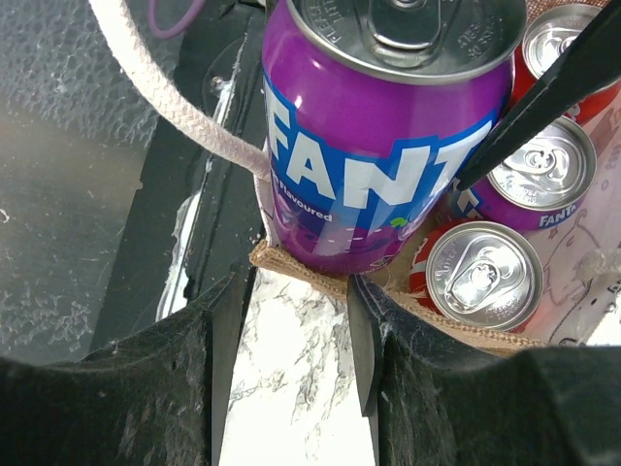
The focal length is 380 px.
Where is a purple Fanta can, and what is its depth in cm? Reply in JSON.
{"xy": [386, 89], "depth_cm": 7.9}
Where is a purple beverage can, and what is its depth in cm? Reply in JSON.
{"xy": [536, 189], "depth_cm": 18.9}
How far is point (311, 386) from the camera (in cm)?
29.3
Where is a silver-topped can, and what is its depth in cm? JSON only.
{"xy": [477, 271], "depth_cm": 18.3}
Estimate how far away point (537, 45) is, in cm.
20.1
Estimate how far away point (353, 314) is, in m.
0.131
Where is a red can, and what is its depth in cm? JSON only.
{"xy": [555, 29], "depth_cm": 20.1}
